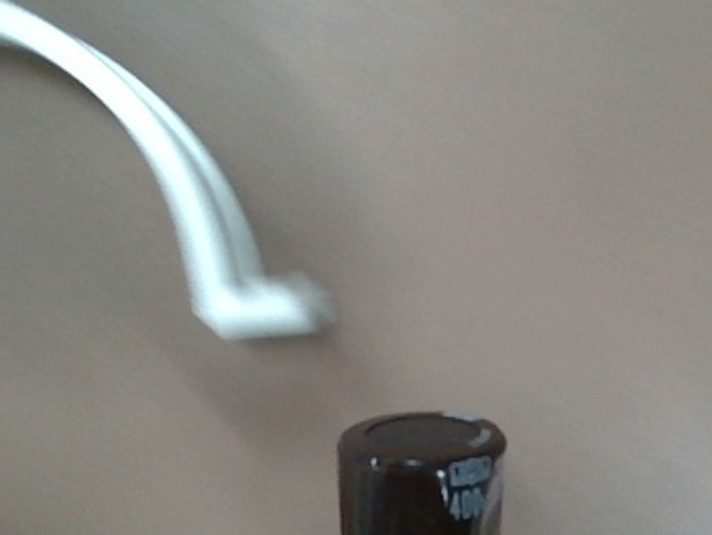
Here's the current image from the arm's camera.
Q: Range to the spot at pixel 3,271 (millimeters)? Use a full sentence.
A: Along the camera's viewing axis, the spot at pixel 3,271 is 234 mm out.
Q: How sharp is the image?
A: Soft and somewhat blurry.
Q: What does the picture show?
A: A white curved piece with a bent end and a dark, shiny cylinder with pale printing are seen against a plain brownish-grey surface.
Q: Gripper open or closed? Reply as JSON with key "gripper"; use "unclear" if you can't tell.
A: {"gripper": "unclear"}
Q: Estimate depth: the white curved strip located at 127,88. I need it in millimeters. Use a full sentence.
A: In this image, the depth of the white curved strip located at 127,88 is roughly 206 mm.
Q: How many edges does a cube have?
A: A cube has 12 edges.
